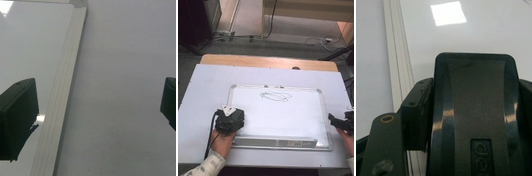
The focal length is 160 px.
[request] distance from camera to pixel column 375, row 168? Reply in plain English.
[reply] Maybe 4.7 cm.
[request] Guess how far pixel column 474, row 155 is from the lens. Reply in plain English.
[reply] About 6.7 cm from the camera.
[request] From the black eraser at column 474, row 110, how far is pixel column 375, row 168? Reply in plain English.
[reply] Just about 4.8 cm.
